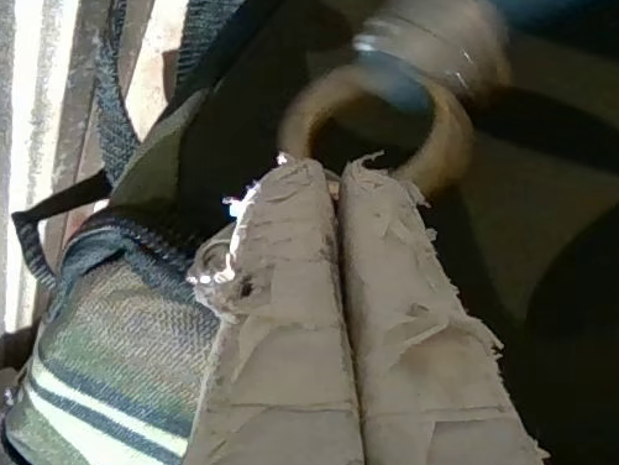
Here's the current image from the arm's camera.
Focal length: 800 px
[request] How far does the spot at 585,292 lie from the point of view of this shot, in millimetres? Roughly is fine.
[reply] 168
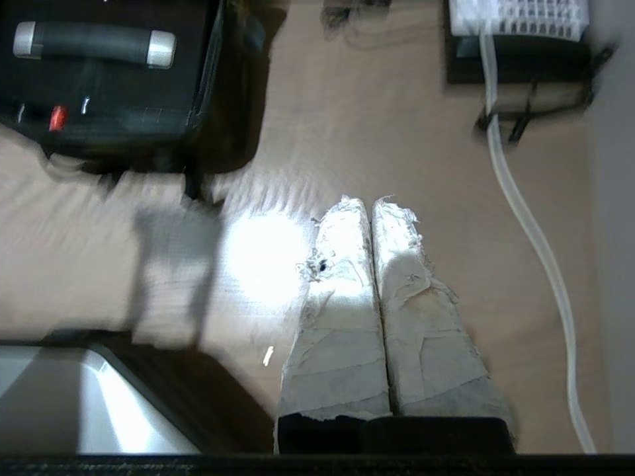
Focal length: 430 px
[request] How far does the bag seen at 237,86 lie from the point of view of this shot, in millimetres? Roughly is fine.
[reply] 589
